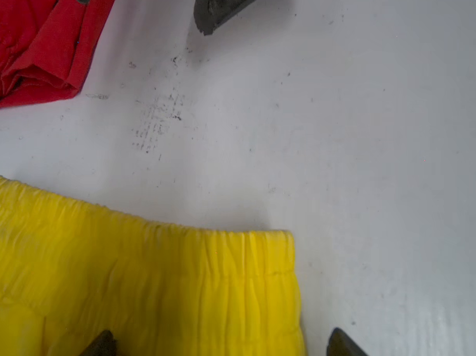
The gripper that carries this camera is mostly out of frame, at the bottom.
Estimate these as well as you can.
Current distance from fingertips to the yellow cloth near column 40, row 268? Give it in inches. 3.7 in
